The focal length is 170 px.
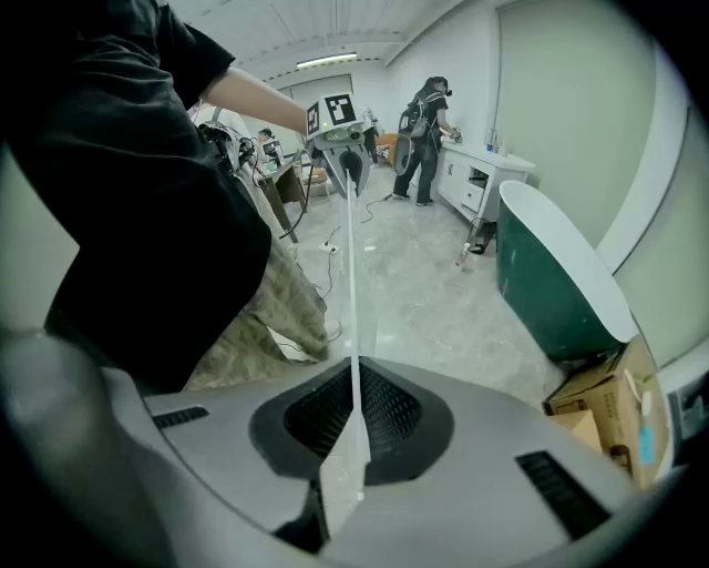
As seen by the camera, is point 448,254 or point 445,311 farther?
point 448,254

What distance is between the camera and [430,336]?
3.263 ft

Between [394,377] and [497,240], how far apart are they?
1.42m

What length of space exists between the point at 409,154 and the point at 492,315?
68.88 inches

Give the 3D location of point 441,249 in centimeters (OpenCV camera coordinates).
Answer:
(78.8, -26.1, 145.9)

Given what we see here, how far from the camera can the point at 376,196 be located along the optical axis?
2208 mm

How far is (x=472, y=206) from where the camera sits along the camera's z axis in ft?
4.41

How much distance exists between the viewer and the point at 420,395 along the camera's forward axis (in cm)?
6.1

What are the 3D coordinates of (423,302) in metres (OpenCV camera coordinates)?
(0.480, 0.183, 1.153)

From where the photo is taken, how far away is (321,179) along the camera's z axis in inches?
83.78

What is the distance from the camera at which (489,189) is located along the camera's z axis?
1.10m

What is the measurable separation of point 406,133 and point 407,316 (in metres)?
1.82

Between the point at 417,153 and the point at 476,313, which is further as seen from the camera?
the point at 417,153

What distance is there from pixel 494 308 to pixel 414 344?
0.68 meters

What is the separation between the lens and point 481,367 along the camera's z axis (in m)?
0.81

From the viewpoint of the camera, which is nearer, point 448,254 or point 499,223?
point 499,223

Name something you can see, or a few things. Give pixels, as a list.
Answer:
- bathtub (553, 283)
- mat (351, 276)

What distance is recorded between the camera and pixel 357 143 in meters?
0.26
